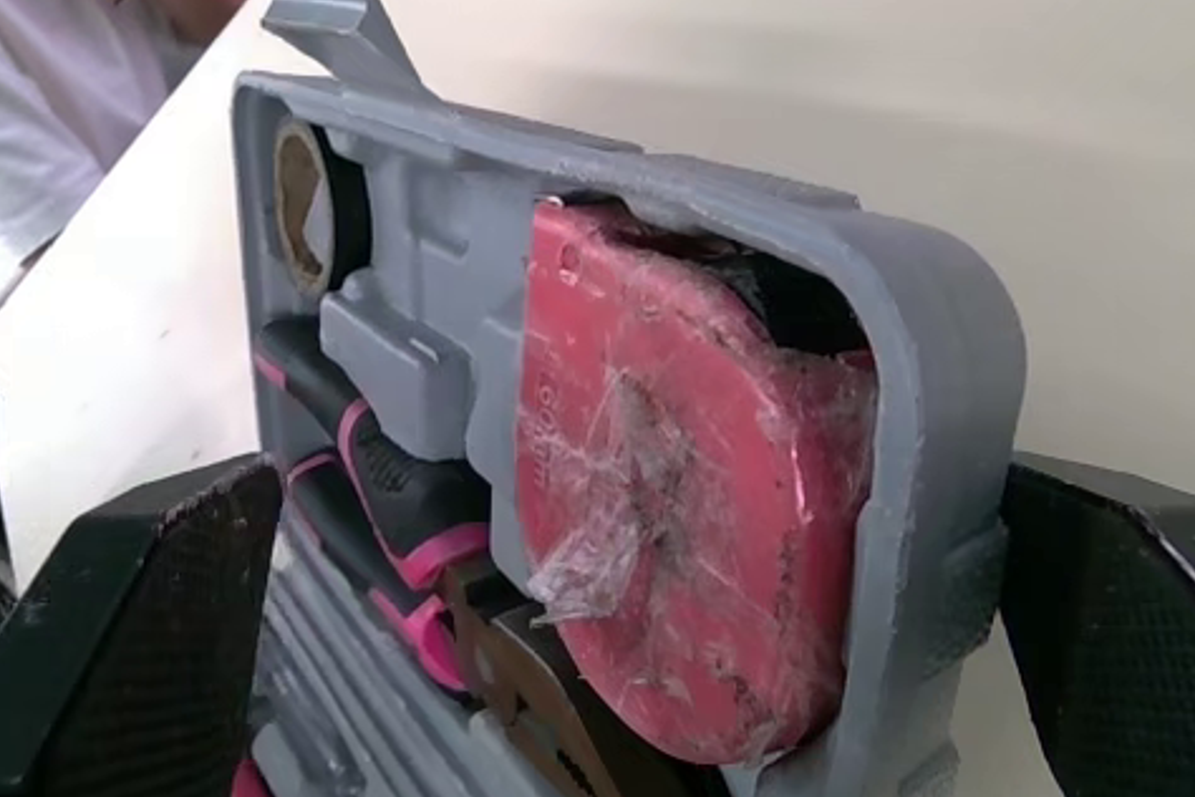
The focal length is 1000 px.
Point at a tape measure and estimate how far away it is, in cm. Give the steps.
Pixel: (676, 480)
Endpoints: (669, 753), (708, 263)
Size in the image = √((708 − 669)² + (753 − 263)²) = 492 px
Real size ≈ 5.1 cm
Depth = focal length × real size ÷ size in the image = 1000 × 5.1 ÷ 492 = 10.4 cm
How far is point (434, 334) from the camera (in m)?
0.168
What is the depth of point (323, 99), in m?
0.175
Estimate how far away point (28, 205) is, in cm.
85.0
